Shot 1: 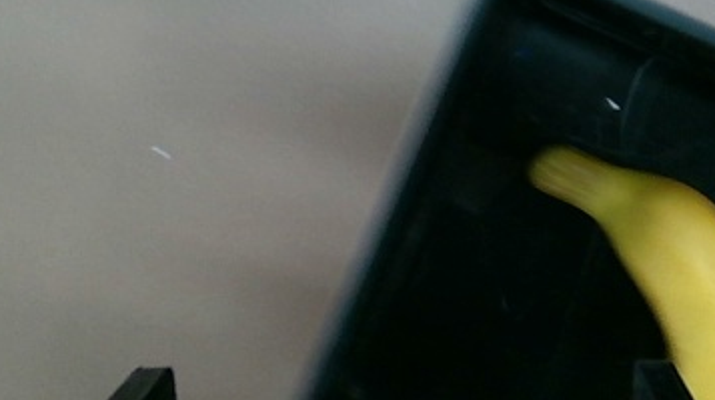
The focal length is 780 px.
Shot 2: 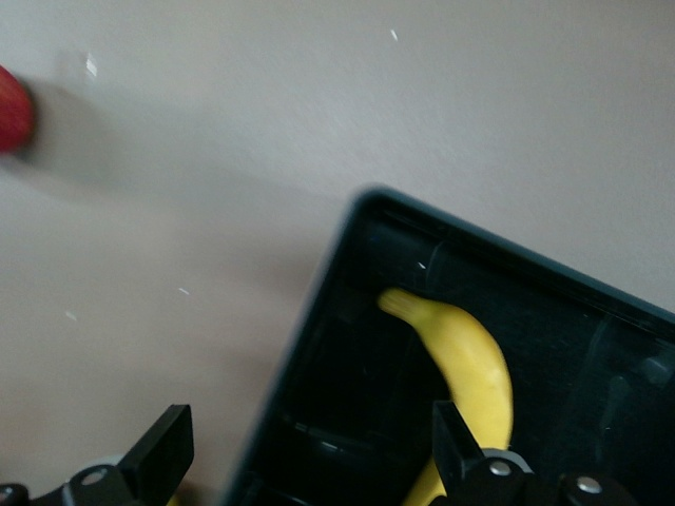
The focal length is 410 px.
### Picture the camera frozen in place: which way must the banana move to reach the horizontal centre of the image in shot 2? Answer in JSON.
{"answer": "left"}

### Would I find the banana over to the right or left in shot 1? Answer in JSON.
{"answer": "right"}

